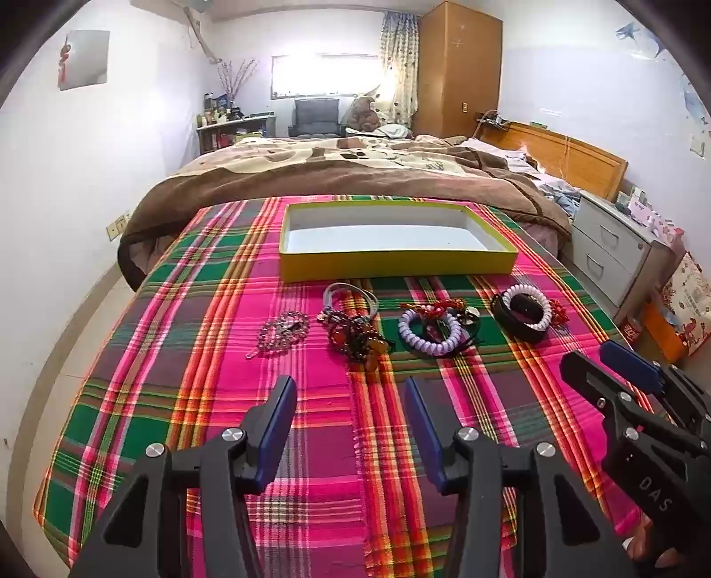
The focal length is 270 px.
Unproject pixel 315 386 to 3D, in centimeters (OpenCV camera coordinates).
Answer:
(-2.6, 5.2, 18.3)

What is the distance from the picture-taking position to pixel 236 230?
1.206 feet

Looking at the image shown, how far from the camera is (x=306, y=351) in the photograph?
0.206 metres

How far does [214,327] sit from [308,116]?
2.857 meters

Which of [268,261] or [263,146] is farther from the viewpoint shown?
[263,146]

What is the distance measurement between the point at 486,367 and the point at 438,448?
15.1cm

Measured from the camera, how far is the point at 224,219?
0.392m

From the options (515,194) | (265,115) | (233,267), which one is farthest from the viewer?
(265,115)

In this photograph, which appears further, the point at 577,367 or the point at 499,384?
the point at 499,384

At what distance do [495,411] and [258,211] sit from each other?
17.14 inches

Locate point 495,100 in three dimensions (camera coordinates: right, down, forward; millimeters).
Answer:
(1266, -1867, 1630)

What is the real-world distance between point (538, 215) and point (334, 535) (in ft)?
3.560

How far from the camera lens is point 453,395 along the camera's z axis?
0.179m

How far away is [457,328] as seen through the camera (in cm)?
21.3

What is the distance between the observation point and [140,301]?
23.6 centimetres

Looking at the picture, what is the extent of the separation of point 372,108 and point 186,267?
2798mm

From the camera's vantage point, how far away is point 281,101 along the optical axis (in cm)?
219.4

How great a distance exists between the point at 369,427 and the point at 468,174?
50.46 inches

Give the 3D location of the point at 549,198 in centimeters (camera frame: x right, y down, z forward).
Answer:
(94.9, -54.2, 98.5)

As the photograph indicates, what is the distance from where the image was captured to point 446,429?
0.078 meters

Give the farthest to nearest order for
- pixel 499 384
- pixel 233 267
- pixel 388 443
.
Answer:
pixel 233 267 > pixel 499 384 > pixel 388 443

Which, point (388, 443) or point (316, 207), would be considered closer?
point (388, 443)

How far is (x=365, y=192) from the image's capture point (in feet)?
2.519
